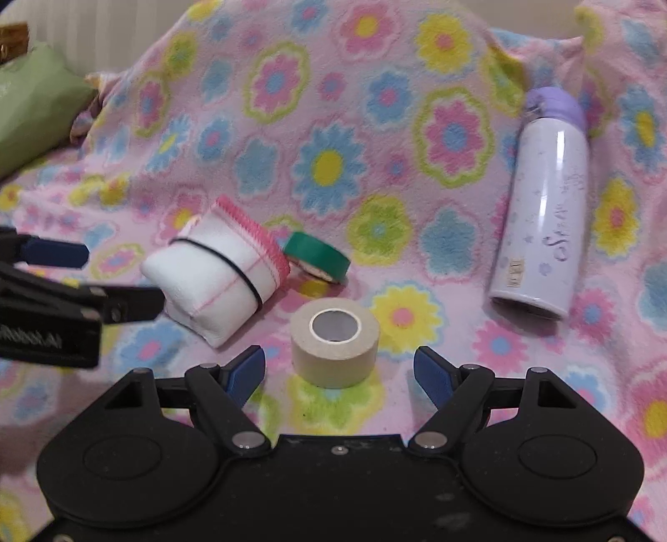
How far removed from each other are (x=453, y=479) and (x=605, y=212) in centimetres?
24.3

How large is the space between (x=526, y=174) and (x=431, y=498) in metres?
0.222

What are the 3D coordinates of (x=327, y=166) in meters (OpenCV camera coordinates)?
(-0.013, -0.089, 0.243)

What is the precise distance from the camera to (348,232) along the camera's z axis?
0.247 meters

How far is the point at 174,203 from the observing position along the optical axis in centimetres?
27.9

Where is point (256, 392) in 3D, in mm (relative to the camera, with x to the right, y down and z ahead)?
(-45, 60, 149)

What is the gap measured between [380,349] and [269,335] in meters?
0.067

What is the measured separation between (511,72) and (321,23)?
0.176 metres

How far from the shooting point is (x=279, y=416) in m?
0.138

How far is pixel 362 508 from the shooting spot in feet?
0.132

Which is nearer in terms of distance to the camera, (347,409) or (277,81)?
(347,409)

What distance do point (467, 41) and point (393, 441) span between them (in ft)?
0.930

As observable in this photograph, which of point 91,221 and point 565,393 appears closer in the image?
point 565,393

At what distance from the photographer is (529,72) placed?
19.9 centimetres

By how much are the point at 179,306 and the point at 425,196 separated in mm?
188

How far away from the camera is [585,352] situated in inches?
6.33

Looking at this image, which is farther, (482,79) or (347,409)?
(482,79)

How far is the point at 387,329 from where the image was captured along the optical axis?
19.4 centimetres

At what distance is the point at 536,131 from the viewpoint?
187 millimetres

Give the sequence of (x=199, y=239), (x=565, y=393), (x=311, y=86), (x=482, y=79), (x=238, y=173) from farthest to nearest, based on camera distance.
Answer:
(x=238, y=173), (x=311, y=86), (x=482, y=79), (x=199, y=239), (x=565, y=393)

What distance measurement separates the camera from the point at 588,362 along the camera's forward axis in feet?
0.507

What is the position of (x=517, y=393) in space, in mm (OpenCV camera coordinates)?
(54, 37, 81)

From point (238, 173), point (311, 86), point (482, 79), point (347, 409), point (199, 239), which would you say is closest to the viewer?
point (347, 409)
